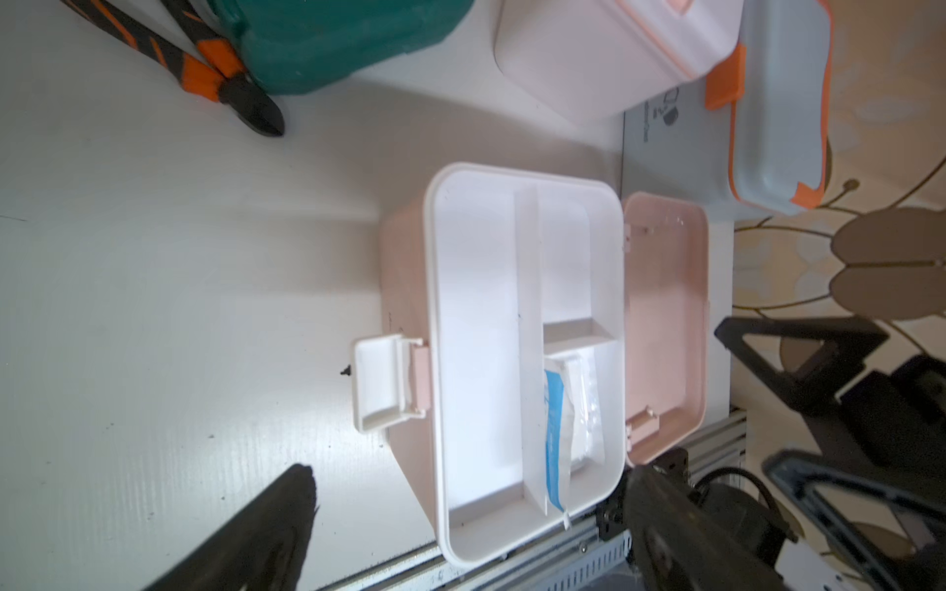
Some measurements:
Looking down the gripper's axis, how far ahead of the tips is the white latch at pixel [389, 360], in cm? Approximately 8.2 cm.
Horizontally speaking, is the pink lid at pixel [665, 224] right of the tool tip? Yes.
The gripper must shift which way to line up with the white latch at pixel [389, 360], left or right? Left.
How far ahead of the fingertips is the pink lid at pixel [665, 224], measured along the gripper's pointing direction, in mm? Approximately 252 mm.
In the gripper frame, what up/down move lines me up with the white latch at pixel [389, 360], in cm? 2.2 cm down.
